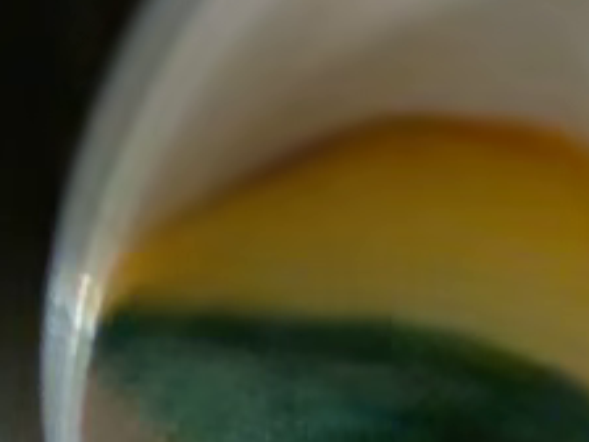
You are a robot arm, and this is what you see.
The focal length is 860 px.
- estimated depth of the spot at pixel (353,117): 8.3 cm
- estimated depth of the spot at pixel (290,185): 8.6 cm
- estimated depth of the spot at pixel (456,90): 7.9 cm
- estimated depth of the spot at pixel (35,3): 8.3 cm
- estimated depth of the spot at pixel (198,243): 8.8 cm
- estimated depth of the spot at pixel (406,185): 8.1 cm
